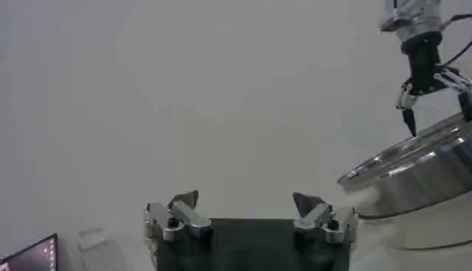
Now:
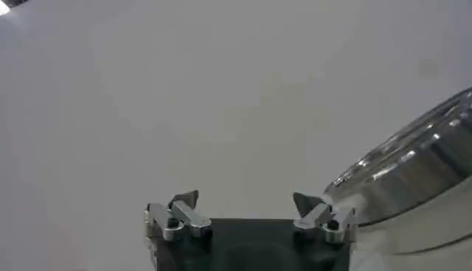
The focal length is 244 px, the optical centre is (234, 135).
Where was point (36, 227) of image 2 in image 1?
[60, 187]
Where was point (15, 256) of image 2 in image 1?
[41, 211]
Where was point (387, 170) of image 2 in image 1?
[404, 168]
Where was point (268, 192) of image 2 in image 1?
[280, 178]
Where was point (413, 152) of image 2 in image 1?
[433, 153]
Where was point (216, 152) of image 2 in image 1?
[233, 134]
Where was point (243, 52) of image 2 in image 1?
[269, 37]
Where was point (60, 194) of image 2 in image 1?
[82, 160]
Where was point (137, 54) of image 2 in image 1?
[163, 31]
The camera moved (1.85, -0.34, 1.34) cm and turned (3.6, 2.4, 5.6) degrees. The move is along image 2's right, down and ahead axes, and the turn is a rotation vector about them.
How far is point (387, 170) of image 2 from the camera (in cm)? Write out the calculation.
Same point in image 1: (404, 168)
Lens distortion: small
Without the rotation = (404, 168) rotated by (-3.6, -2.4, -5.6) degrees = (394, 167)
Shift in x = 394 - 387 = 7 px, too small to triangulate
Estimated depth ~ 33.7 cm
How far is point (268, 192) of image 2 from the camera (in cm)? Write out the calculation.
Same point in image 1: (280, 178)
Lens distortion: small
Without the rotation = (280, 178) rotated by (-3.6, -2.4, -5.6) degrees = (275, 189)
Shift in x = 275 - 268 = 7 px, too small to triangulate
Estimated depth ~ 65.8 cm
